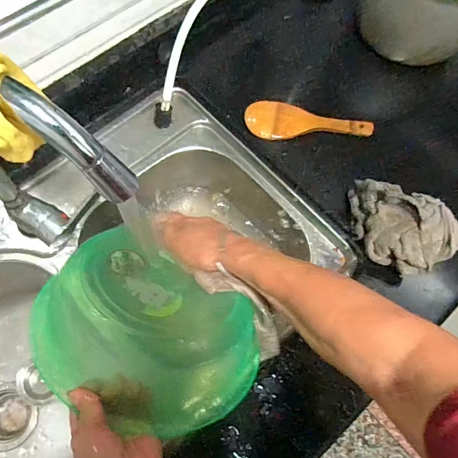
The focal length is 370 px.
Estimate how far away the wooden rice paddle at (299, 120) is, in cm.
57.7
